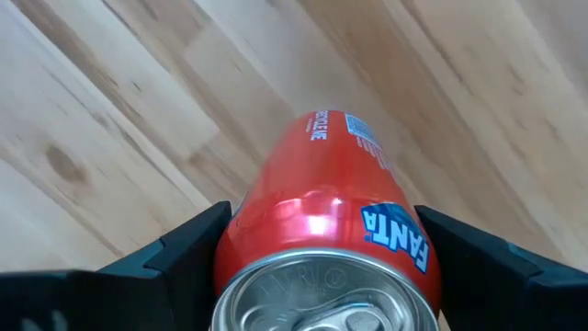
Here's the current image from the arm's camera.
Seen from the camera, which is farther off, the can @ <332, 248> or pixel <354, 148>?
That would be pixel <354, 148>.
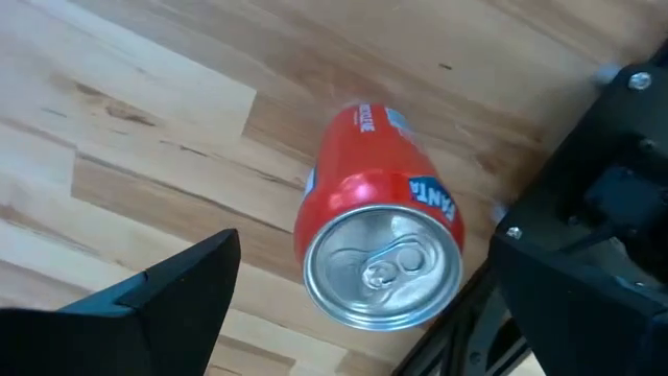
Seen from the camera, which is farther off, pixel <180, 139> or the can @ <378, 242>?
That would be pixel <180, 139>.
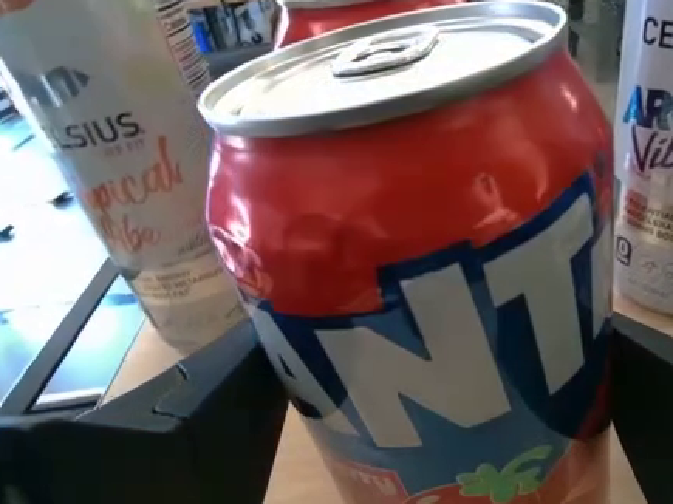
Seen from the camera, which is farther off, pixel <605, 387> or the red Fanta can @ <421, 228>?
That would be pixel <605, 387>.
